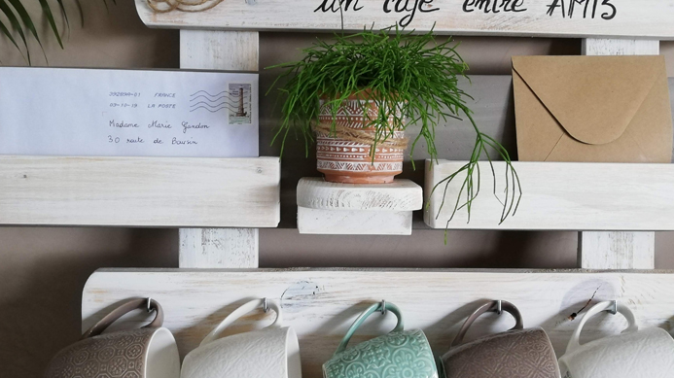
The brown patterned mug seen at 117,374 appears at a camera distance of 21.7 inches.
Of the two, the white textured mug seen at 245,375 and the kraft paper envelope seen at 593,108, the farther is the kraft paper envelope.
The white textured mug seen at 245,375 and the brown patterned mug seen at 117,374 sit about 3.8 inches from each other.
